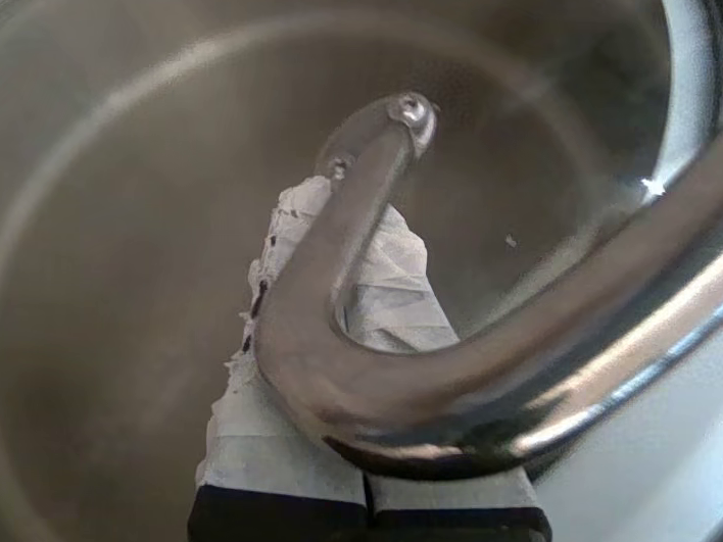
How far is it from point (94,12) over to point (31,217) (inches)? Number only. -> 4.4
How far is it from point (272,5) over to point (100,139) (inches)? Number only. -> 4.6
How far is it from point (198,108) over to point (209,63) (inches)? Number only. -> 1.0
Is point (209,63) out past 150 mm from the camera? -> yes
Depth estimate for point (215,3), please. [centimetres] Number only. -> 33.8
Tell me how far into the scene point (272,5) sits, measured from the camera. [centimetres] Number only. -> 33.5
